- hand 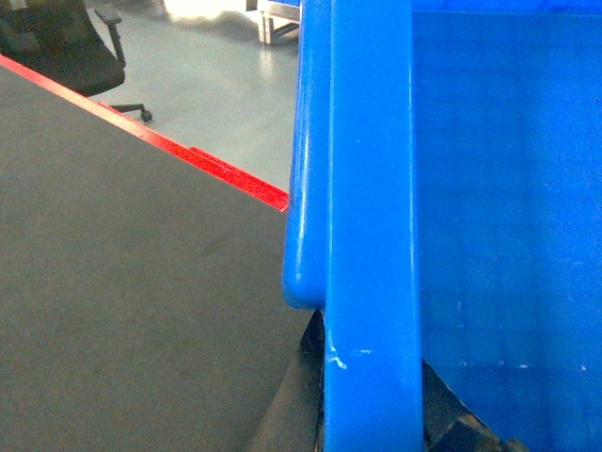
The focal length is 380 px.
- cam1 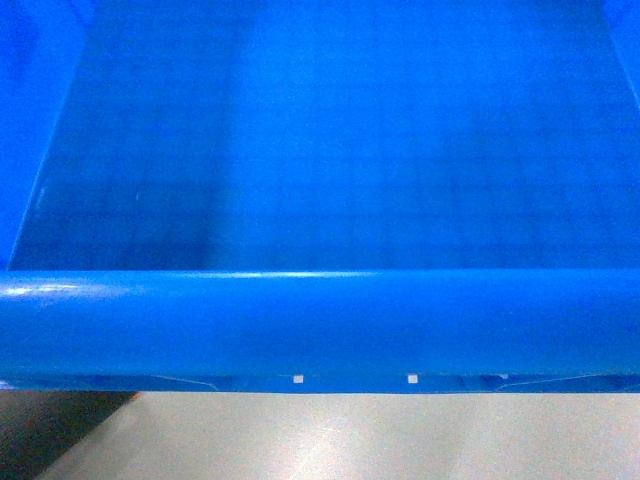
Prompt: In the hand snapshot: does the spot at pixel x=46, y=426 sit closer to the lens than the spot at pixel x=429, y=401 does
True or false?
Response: false

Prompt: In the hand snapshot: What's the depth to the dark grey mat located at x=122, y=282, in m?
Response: 0.445m, roughly.

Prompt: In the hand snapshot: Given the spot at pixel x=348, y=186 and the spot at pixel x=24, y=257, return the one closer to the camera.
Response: I'd say the spot at pixel x=348, y=186.

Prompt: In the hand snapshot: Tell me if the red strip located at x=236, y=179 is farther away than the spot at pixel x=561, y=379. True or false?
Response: true

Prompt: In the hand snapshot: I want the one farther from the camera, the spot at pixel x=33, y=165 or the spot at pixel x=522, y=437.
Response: The spot at pixel x=33, y=165 is the more distant one.

